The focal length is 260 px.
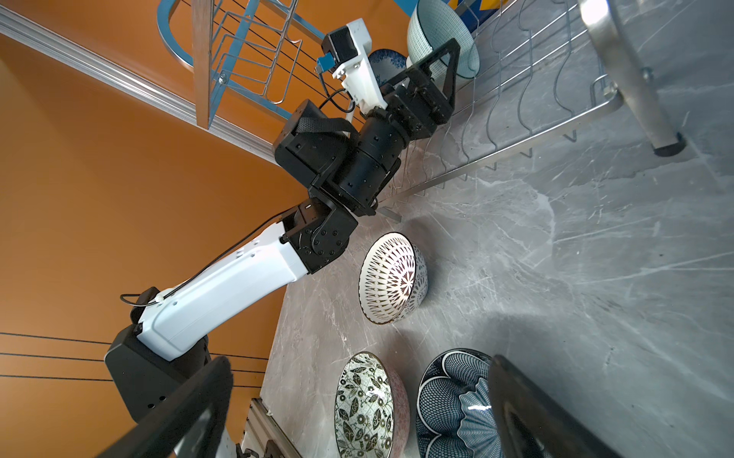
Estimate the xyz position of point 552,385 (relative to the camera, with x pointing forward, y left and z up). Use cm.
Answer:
(21.3, -16.0, -12.5)

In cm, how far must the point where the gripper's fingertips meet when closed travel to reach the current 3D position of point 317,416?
47.6

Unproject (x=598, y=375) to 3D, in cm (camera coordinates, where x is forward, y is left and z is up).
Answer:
(19.2, -17.9, -10.6)

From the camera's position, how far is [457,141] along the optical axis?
400 millimetres

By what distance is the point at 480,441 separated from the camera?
22.8 centimetres

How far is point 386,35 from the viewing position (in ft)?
1.721

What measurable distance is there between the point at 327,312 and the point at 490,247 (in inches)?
14.98

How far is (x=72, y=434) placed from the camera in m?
0.566

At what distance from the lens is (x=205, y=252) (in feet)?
2.521

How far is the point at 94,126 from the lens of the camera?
67.9 centimetres

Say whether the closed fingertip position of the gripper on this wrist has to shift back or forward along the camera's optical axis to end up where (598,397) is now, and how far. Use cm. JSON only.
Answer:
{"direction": "forward", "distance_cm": 9.4}

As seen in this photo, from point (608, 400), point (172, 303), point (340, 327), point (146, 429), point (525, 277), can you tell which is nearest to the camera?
point (146, 429)

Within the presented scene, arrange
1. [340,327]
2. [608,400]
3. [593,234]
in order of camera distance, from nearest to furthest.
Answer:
[608,400] < [593,234] < [340,327]

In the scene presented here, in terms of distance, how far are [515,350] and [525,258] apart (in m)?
0.084

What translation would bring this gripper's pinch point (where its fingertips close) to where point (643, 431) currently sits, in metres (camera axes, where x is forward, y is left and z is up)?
(0.072, -0.185, -0.076)

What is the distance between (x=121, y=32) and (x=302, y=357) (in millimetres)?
871

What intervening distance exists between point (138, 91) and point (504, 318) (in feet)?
3.326

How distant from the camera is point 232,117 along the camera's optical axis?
2.716ft

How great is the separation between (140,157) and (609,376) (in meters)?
1.001

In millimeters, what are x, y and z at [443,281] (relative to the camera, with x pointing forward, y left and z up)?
(336, -110, -71)

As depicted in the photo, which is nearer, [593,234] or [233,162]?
[593,234]

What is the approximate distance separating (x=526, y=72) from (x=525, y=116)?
0.065 m

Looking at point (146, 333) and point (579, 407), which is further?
point (146, 333)

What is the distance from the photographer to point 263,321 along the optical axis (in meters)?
0.816

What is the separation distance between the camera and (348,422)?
1.111ft

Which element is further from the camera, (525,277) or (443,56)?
(443,56)

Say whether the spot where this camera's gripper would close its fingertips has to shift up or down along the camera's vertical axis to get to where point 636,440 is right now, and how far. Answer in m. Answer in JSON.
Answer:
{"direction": "down", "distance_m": 0.082}
